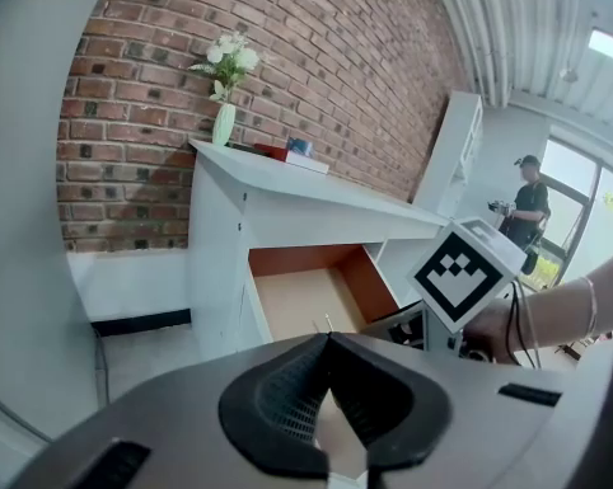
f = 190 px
From where the picture was taken, the open drawer at pixel x=304, y=294 is about 15.3 inches away.
In this image, the depth of the surface at x=221, y=125 is roughly 19.3 inches.
Looking through the camera, the surface at x=300, y=103 is about 25.7 inches away.
Of the surface at x=468, y=296 and the surface at x=321, y=219, the one in front from the camera's view is the surface at x=468, y=296.
Of the surface at x=391, y=88 and the surface at x=228, y=165, the camera is farther from the surface at x=391, y=88.
